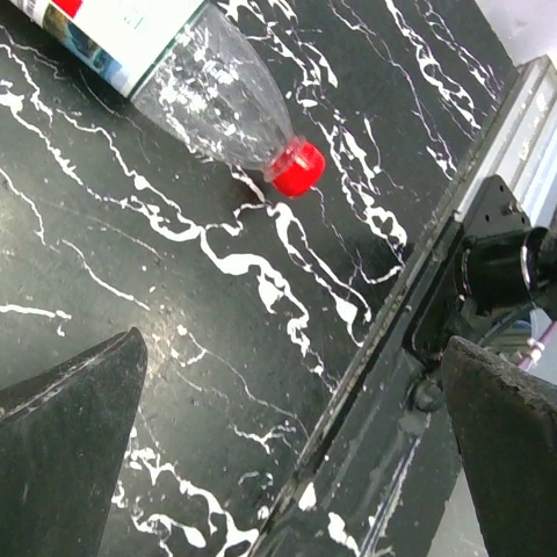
What is the current distance between the fingertips and the bottle near (164, 46)?
=> 6.2 inches.
